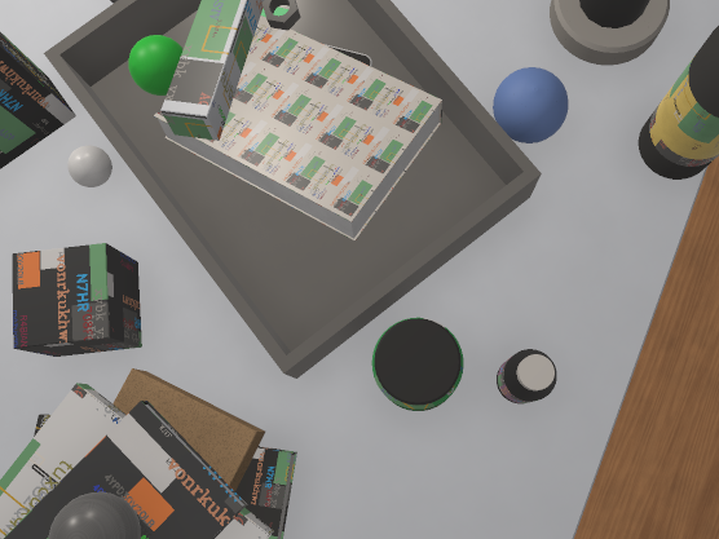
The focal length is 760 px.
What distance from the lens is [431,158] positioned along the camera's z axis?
0.792m

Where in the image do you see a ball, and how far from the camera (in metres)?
(89, 166), 0.779 metres

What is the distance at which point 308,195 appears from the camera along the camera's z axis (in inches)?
27.09

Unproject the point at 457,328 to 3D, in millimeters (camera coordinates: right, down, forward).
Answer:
(98, 59, 757)

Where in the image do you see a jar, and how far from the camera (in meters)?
[418, 363], 0.651 meters

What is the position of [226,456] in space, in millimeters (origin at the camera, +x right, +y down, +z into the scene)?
(-117, 166, 675)

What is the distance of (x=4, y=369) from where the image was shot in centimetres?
78.5

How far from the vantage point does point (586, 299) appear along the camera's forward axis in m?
0.753

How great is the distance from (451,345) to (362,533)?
8.43 inches

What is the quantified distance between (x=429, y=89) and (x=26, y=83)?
0.393 metres

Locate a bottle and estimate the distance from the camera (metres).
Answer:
[526,376], 0.634 metres

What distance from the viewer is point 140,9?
78.9 cm

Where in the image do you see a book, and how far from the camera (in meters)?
(318, 129), 0.720 meters

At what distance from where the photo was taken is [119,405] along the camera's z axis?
2.271 ft

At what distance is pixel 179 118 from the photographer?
0.701 meters

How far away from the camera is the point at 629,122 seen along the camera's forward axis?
787 mm
